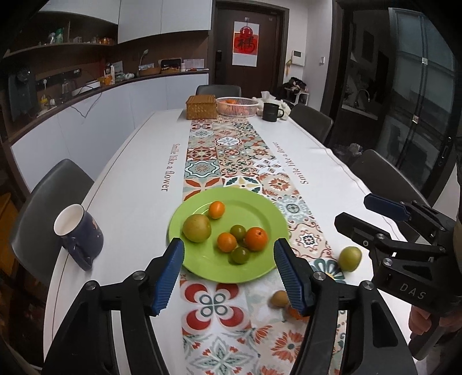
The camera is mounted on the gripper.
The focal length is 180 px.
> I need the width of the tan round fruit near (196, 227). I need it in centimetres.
Maybe 4.7 cm.
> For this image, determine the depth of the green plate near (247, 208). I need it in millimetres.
The depth is 373 mm.
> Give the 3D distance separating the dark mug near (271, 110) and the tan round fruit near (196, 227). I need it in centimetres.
Best guess: 81.0 cm.
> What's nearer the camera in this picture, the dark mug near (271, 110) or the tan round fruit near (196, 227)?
The tan round fruit is closest.
